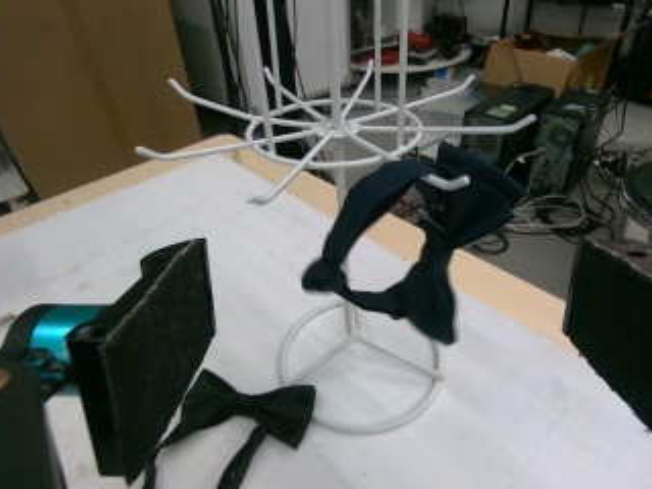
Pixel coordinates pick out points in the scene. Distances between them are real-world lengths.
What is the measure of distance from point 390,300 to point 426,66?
2.686m

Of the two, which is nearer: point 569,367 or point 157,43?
point 569,367

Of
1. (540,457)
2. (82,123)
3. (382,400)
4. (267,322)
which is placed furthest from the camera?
(82,123)

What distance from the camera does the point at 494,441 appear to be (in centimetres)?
30.8

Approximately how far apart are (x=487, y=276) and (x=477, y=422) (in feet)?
0.622

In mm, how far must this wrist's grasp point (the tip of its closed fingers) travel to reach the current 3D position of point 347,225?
78

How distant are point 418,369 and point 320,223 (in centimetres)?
23.4

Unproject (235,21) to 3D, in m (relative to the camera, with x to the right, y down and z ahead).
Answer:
(-0.325, -0.803, 1.598)

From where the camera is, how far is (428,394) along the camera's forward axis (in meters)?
0.339

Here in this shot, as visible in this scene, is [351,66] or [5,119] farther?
[351,66]

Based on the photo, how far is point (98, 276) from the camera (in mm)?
490

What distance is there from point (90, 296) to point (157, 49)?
5.792 feet

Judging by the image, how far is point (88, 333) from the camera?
6.6 centimetres

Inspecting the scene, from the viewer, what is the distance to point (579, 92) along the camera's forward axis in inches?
63.30

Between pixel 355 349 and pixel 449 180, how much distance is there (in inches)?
8.60

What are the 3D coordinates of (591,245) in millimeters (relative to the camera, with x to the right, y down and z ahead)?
(55, 0, 89)

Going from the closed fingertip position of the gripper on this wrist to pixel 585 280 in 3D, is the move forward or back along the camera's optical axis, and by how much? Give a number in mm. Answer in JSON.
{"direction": "back", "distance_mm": 21}

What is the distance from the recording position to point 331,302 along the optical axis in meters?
0.425

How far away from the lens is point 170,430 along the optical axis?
1.095ft

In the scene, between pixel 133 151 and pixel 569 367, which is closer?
pixel 569 367

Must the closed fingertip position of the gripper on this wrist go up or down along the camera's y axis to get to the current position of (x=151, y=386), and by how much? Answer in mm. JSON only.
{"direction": "down", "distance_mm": 18}

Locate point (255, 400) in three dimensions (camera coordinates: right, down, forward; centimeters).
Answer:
(-5.2, 11.7, 33.4)

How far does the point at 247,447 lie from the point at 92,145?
6.402 feet

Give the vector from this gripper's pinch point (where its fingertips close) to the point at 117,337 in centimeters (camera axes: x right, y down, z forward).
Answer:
(-4.4, 0.7, -4.6)

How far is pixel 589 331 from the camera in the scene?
91 millimetres

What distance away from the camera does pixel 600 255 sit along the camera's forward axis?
0.283 feet

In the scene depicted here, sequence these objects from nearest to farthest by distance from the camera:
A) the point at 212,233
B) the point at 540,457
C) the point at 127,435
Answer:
the point at 127,435, the point at 540,457, the point at 212,233
